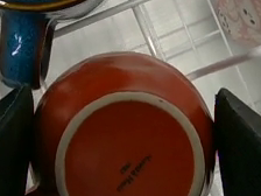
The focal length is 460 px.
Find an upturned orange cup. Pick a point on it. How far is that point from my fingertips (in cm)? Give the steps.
Where the fingertips would meet: at (121, 88), depth ≈ 14.9 cm
Upturned orange cup: at (125, 148), depth ≈ 11.6 cm
Forward = object depth - fingertip depth = 11.6 - 14.9 = -3.3 cm
Right of the fingertips ≈ 0.1 cm
Down from the fingertips ≈ 1.1 cm
Straight-line distance = √(forward² + right² + down²) = √((-3.3)² + 0.1² + 1.1²) = 3.5 cm
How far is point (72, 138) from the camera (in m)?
0.114
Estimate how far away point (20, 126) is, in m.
0.117
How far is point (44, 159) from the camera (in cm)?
12.0
